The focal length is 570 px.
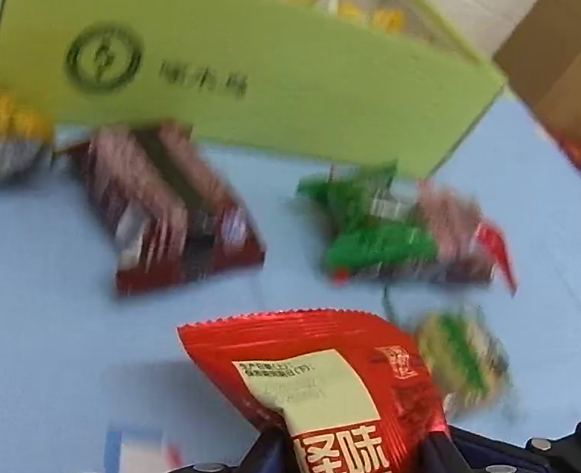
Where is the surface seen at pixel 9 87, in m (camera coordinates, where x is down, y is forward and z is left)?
(-0.071, 0.233, 0.130)

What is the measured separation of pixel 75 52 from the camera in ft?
0.769

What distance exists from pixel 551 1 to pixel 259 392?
1.016 metres

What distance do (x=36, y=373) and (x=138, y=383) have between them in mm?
37

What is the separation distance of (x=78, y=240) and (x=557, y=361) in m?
0.278

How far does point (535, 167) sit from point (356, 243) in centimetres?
35.0

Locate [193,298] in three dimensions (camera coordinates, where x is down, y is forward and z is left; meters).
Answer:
(0.024, 0.227, 0.040)

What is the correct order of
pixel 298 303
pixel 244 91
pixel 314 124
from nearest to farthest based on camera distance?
1. pixel 298 303
2. pixel 244 91
3. pixel 314 124

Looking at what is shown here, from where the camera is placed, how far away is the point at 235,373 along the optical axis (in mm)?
149

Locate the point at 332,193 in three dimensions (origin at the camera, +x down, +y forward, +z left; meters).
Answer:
(-0.021, 0.276, -0.020)

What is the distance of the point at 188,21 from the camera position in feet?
0.798

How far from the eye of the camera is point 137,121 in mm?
275

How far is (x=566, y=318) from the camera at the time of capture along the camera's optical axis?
14.03 inches

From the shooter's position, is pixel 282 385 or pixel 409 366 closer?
pixel 282 385

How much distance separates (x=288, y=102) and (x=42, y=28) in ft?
0.440

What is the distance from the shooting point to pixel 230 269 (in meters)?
0.242

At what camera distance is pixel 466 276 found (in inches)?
11.58

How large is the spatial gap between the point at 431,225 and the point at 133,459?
0.192 meters

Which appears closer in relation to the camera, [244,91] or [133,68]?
[133,68]

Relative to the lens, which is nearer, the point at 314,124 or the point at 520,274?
the point at 314,124

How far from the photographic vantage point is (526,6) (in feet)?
3.072

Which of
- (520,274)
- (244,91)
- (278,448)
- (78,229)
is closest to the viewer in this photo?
(278,448)

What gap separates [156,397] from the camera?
0.620 feet
